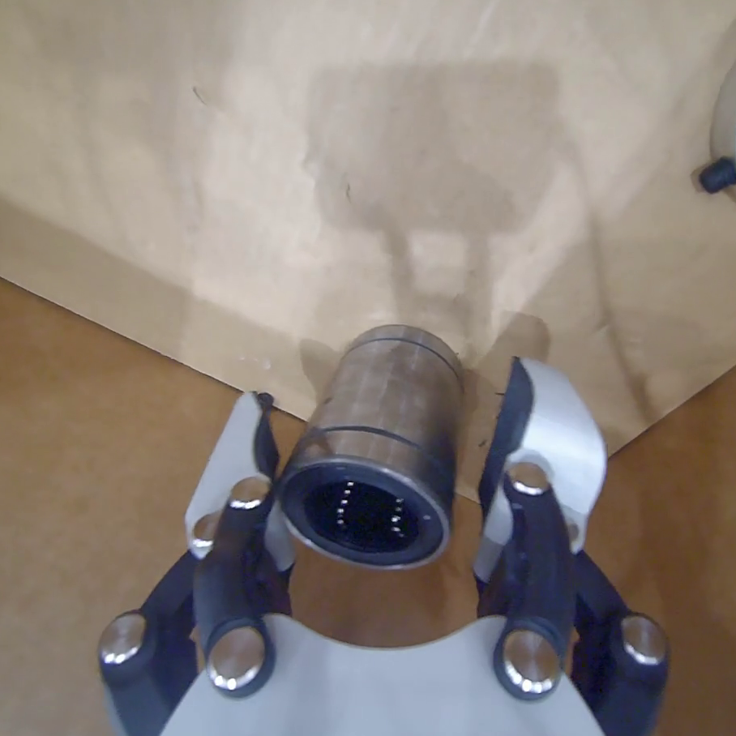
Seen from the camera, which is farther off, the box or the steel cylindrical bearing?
box
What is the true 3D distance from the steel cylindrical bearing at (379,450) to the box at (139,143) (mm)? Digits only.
124
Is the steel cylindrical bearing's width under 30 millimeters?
No.
